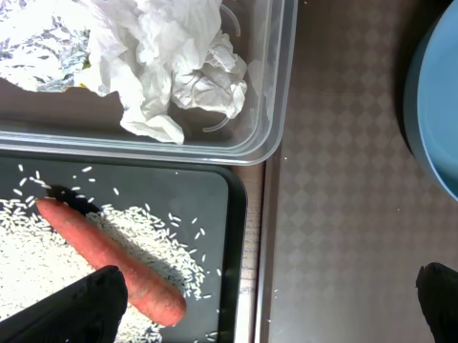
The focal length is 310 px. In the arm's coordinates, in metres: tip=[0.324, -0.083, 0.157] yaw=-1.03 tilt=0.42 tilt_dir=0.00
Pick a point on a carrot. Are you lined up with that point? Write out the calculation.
Carrot: at (156, 296)
Going straight down, the gripper lands at: (223, 193)
Error right in the picture ≈ -0.052 m
Error up in the picture ≈ -0.071 m
Picture right, in the arm's axes = (cos(yaw), sin(yaw)) = (cos(-1.03), sin(-1.03)) = (0.515, -0.857)
Picture up, in the arm's axes = (-sin(yaw), cos(yaw)) = (0.857, 0.515)
Move = error right × picture right + error up × picture up = -0.052 × (0.515, -0.857) + (-0.071) × (0.857, 0.515) = (-0.088, 0.008) m
Target = tip + move = (0.324, -0.083) + (-0.088, 0.008) = (0.236, -0.075) m
Distance to move = √((-0.088)² + 0.008²) = 0.088 m
Lined up (within 0.02 m)? 0.088 ≥ 0.02, so no
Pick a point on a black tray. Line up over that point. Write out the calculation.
Black tray: at (194, 191)
Going straight down, the gripper lands at: (223, 193)
Error right in the picture ≈ -0.024 m
Error up in the picture ≈ 0.003 m
Picture right, in the arm's axes = (cos(yaw), sin(yaw)) = (cos(-1.03), sin(-1.03)) = (0.515, -0.857)
Picture up, in the arm's axes = (-sin(yaw), cos(yaw)) = (0.857, 0.515)
Move = error right × picture right + error up × picture up = -0.024 × (0.515, -0.857) + 0.003 × (0.857, 0.515) = (-0.010, 0.022) m
Target = tip + move = (0.324, -0.083) + (-0.010, 0.022) = (0.314, -0.061) m
Distance to move = √((-0.010)² + 0.022²) = 0.024 m
Already lined up (within 0.02 m)? 0.024 ≥ 0.02, so no
